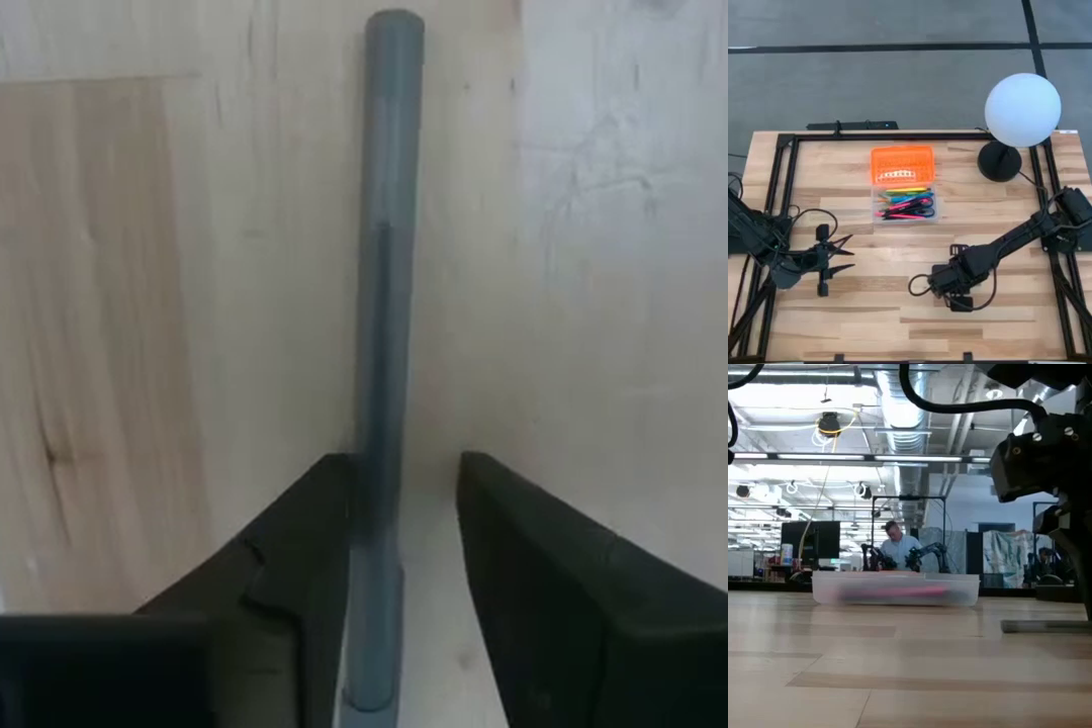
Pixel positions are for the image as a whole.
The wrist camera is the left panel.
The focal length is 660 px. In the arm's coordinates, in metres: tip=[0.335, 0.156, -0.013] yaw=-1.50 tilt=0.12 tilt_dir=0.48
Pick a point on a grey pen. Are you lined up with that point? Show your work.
Grey pen: at (382, 304)
Going straight down, the gripper lands at: (406, 480)
Gap right in the picture ≈ -0.005 m
Gap up in the picture ≈ 0.029 m
Picture right, in the arm's axes = (cos(yaw), sin(yaw)) = (cos(-1.50), sin(-1.50)) = (0.071, -0.997)
Picture up, in the arm's axes = (-sin(yaw), cos(yaw)) = (0.997, 0.071)
Move = gap right · picture right + gap up · picture up = -0.005 · (0.071, -0.997) + 0.029 · (0.997, 0.071) = (0.029, 0.007) m
Goal = tip + move = (0.335, 0.156) + (0.029, 0.007) = (0.364, 0.163) m
Length of the move = √(0.029² + 0.007²) = 0.030 m
Lined up (within 0.02 m)? 0.030 ≥ 0.02, so no
